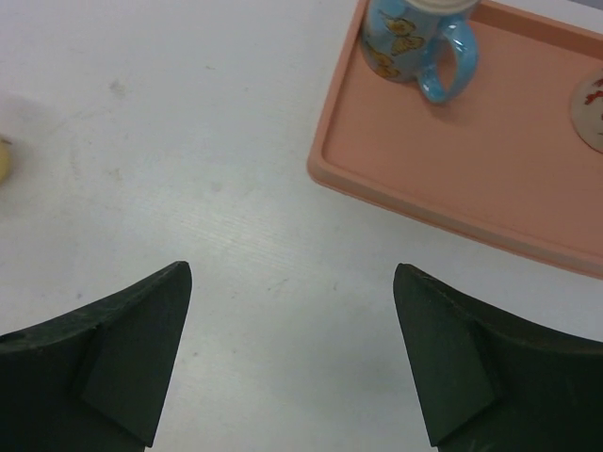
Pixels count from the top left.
Of the mug and the tray seen at (493, 167), the object farther from the gripper's fingertips is the tray.
In this shot, the vertical image direction of the handle with respect to the tray seen at (493, 167) is up.
With the camera unmoved, the horizontal direction the handle must move in to be centred is left.
